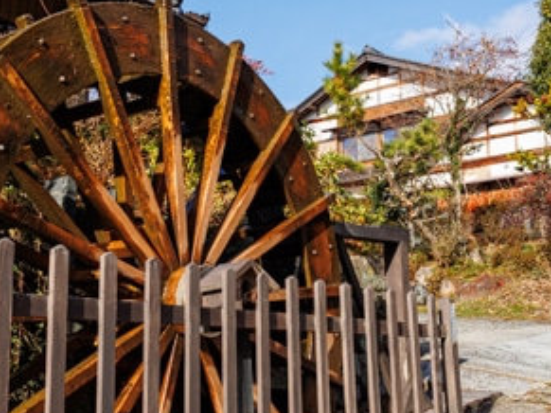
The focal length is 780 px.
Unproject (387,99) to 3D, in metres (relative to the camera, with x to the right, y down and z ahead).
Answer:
(3.18, -3.07, 22.89)

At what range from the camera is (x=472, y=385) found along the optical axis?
7.02 meters

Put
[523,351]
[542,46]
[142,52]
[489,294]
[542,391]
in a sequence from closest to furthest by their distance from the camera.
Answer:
[142,52] < [542,391] < [523,351] < [489,294] < [542,46]

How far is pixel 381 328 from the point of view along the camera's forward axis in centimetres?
477

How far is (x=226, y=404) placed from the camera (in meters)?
3.28

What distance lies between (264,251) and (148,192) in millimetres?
821

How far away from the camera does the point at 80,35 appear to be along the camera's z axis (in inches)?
152

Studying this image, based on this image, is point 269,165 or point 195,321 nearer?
point 195,321

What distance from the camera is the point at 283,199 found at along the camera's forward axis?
4.97 m

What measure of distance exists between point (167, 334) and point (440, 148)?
1286 cm

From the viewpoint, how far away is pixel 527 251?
14125 mm

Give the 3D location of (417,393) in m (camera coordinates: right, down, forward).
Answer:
(0.83, 1.10, 4.62)

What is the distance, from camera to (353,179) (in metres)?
20.3

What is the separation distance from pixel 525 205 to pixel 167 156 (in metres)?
10.7

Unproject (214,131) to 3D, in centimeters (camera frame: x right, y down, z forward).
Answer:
(-36, -44, 455)

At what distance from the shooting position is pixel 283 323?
3727mm

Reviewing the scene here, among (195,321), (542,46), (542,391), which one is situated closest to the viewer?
(195,321)

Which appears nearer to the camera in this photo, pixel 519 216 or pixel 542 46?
pixel 519 216

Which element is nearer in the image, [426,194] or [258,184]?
[258,184]

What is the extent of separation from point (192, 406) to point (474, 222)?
1541 cm

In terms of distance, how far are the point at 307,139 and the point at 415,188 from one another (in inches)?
267

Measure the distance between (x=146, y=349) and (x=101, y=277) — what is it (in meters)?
0.38

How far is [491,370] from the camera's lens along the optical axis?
299 inches
